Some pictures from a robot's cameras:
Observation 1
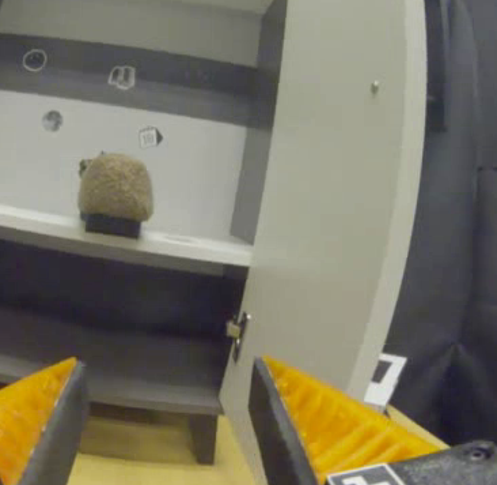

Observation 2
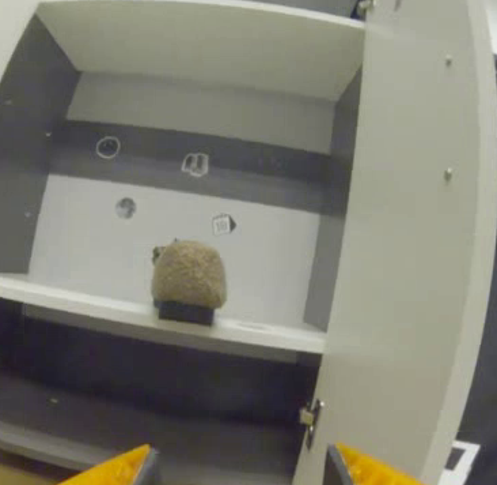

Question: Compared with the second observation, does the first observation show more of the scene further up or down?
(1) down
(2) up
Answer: (1) down

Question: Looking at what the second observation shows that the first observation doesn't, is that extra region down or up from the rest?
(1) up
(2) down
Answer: (1) up

